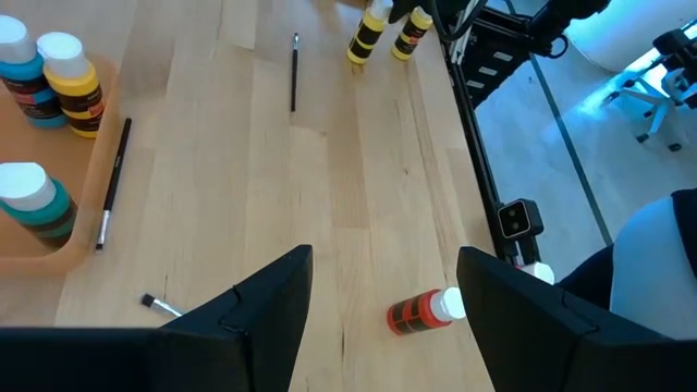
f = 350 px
Please say distance from gripper finger tip until the tray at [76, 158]. (in cm)
Answer:
34.9 centimetres
